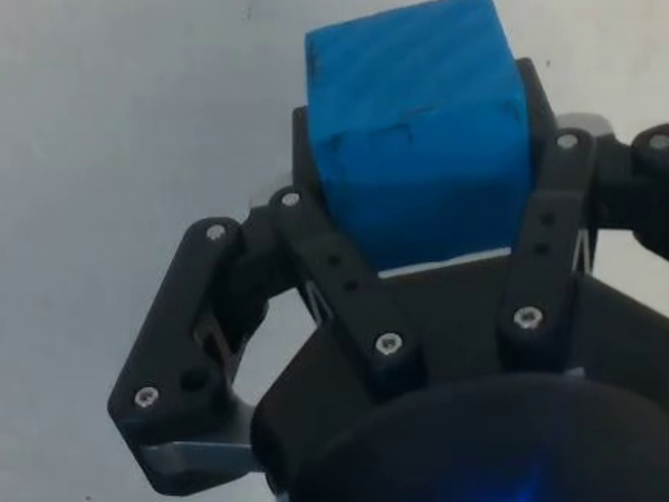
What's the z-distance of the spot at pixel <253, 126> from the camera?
About 43 centimeters.
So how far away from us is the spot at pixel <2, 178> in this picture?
About 45 centimeters.
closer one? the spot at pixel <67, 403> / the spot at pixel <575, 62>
The spot at pixel <575, 62>.
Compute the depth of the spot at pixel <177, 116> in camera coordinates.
About 43 centimeters.
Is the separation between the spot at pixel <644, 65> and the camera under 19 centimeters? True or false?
False.
